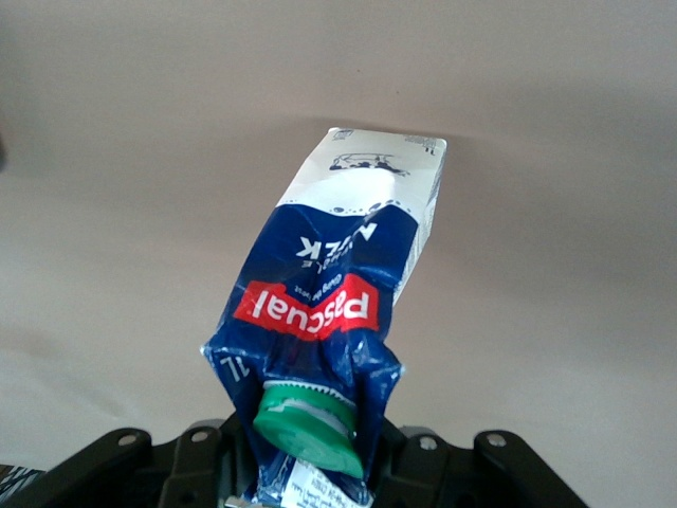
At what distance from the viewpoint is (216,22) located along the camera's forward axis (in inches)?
11.32

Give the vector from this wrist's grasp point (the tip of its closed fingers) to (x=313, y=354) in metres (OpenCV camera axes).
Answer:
(0.003, -0.033, -0.054)

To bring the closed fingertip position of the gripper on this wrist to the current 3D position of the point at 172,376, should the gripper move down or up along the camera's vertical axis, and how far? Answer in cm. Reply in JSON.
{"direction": "down", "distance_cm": 9.7}

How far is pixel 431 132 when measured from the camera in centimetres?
31.0

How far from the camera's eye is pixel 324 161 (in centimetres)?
20.5

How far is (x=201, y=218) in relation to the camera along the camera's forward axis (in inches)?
15.10

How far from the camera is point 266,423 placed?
0.347 feet

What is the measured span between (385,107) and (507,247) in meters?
0.160

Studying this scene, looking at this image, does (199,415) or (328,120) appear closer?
(328,120)

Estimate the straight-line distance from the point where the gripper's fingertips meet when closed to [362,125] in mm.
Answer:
221

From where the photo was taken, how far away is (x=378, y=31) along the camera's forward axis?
277 mm

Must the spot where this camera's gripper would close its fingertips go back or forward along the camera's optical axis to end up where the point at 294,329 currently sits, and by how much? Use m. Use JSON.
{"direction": "back", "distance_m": 0.049}

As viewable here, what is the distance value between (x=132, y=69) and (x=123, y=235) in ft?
0.546

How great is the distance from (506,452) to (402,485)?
26mm

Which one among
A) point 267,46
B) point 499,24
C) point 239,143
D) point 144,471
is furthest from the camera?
point 239,143

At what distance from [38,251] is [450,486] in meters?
0.494

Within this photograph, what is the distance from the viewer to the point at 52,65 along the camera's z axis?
321 millimetres

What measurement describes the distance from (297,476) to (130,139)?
1.039 feet

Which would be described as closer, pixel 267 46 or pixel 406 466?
pixel 406 466

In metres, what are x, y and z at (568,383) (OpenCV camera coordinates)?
(0.245, 0.138, 0.437)

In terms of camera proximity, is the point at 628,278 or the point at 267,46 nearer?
the point at 267,46

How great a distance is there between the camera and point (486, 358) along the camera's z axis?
1.419 ft

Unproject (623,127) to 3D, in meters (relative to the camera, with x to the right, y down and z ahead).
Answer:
(0.201, -0.091, 0.288)

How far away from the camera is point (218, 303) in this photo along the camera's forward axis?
44.3 centimetres

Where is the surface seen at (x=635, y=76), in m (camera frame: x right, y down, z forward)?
(0.196, -0.119, 0.270)

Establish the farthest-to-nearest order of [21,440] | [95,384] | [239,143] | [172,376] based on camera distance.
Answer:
[21,440] > [95,384] > [172,376] > [239,143]

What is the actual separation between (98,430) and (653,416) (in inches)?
29.71
